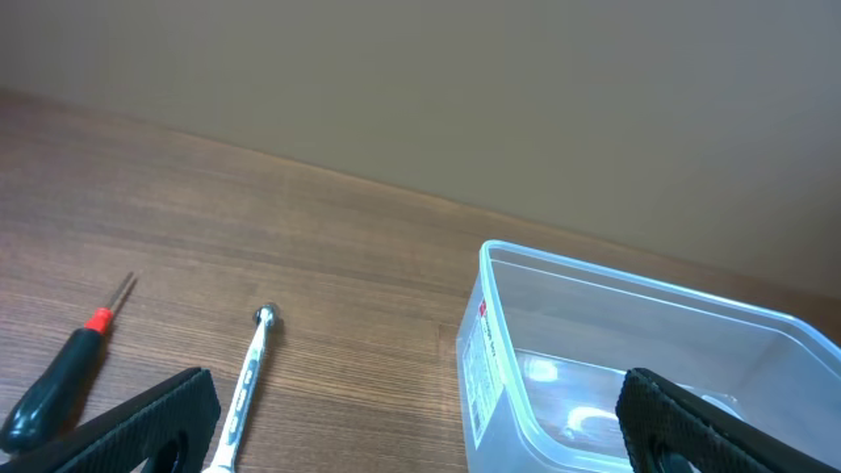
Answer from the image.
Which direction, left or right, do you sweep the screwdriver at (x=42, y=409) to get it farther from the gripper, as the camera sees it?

Left

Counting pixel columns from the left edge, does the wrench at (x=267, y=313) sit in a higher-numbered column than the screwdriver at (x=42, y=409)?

Yes

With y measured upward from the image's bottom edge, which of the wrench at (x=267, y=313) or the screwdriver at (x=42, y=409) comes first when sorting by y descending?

The wrench

